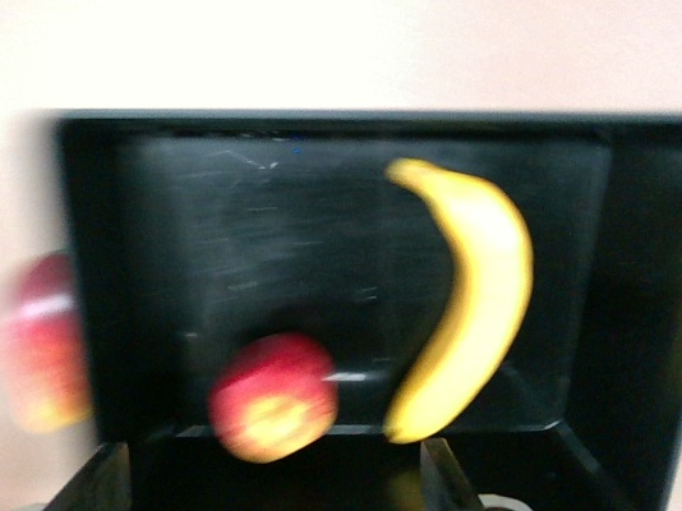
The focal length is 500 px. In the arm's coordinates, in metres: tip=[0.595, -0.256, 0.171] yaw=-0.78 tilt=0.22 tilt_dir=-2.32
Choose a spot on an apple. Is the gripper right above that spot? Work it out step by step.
Apple: pixel (273, 397)
Spot straight below the gripper: (291, 274)
Gap right in the image ≈ -0.011 m
Gap up in the image ≈ -0.056 m
Image right, in the arm's axes = (cos(yaw), sin(yaw)) = (cos(-0.78), sin(-0.78)) = (0.711, -0.703)
Image up, in the arm's axes = (-sin(yaw), cos(yaw)) = (0.703, 0.711)
Move = gap right × image right + gap up × image up = -0.011 × (0.711, -0.703) + (-0.056) × (0.703, 0.711) = (-0.047, -0.032) m
New position = tip + move = (0.595, -0.256) + (-0.047, -0.032) = (0.548, -0.288) m
Distance to move = √((-0.047)² + (-0.032)²) = 0.057 m
Lined up (within 0.02 m)? 0.057 ≥ 0.02, so no
